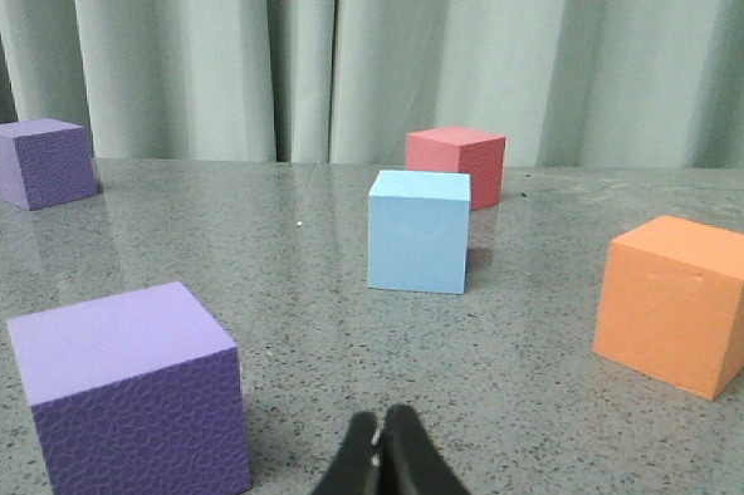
Input: In this image, how far are the gripper's fingertips from the purple cube at (127, 410)? In centimeters, please.
Output: ~10.7 centimetres.
Input: In this image, how far are the gripper's fingertips from the red cube at (455, 162)? In centimeters, please.
Output: ~41.4 centimetres.
Input: In this image, how far are the gripper's fingertips from the orange cube at (688, 303)? In centimeters, please.
Output: ~21.1 centimetres.
